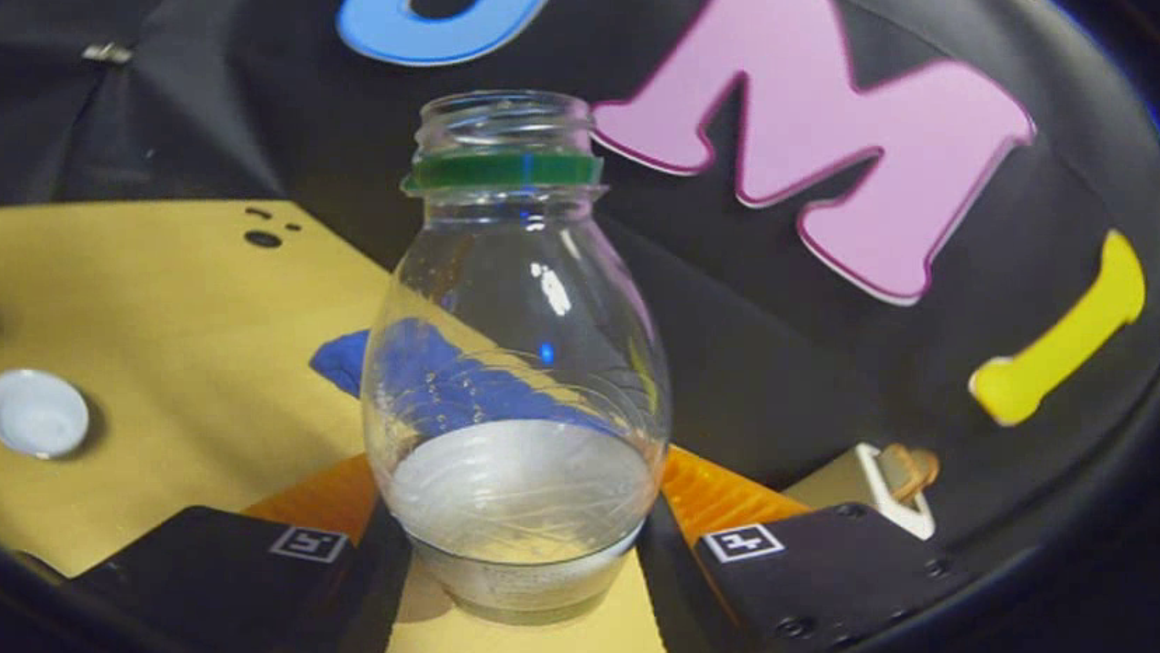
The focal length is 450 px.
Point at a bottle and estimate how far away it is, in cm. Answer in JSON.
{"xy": [516, 376], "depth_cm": 7.8}
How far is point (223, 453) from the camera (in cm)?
25.9
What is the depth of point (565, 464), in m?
0.080
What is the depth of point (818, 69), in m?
0.294
